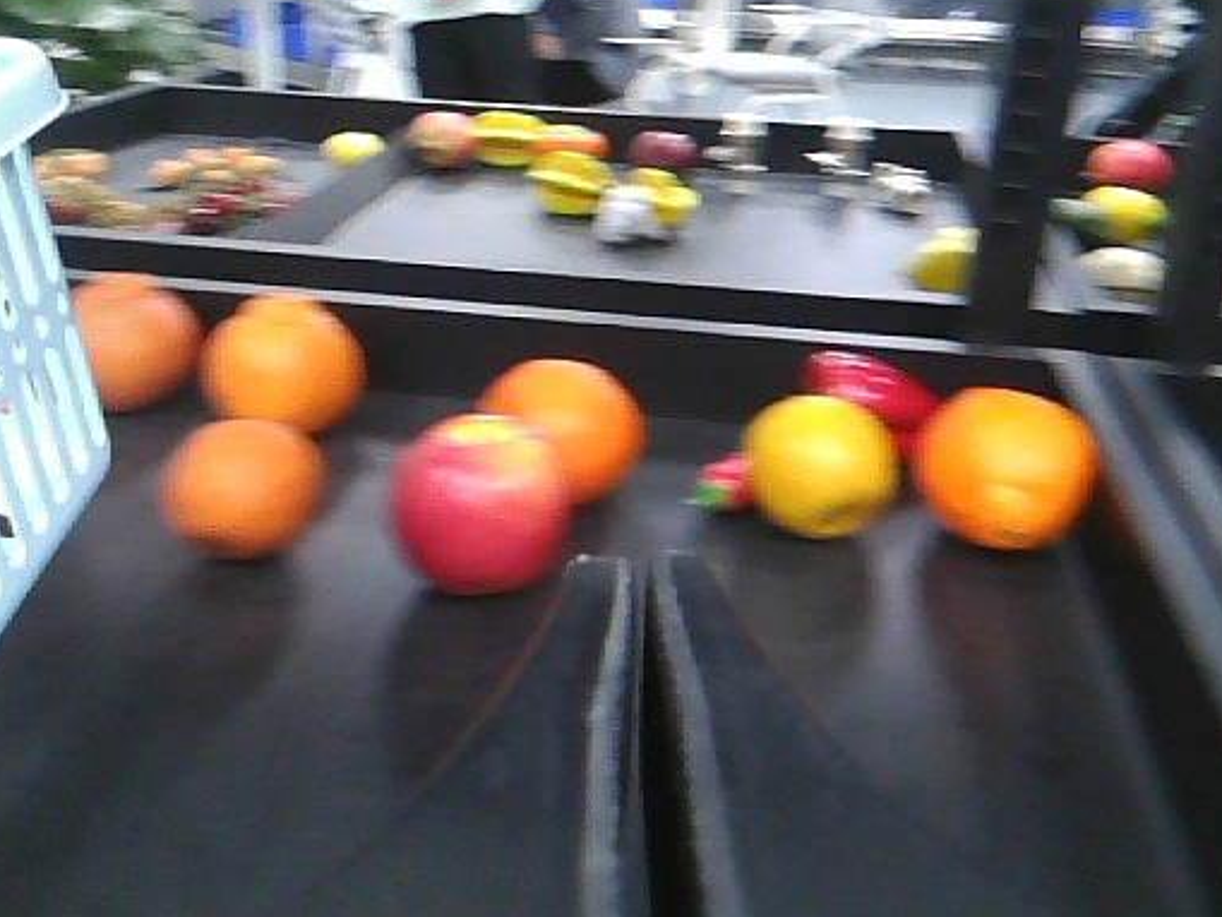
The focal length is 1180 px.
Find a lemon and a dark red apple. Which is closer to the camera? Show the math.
Lemon: at (822, 459), depth ≈ 67.1 cm
Dark red apple: at (651, 147), depth ≈ 147.8 cm
Depths: 67.1 < 147.8
Closer to the camera: lemon
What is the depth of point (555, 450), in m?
0.687
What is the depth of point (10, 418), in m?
0.379
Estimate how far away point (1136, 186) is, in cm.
145.0
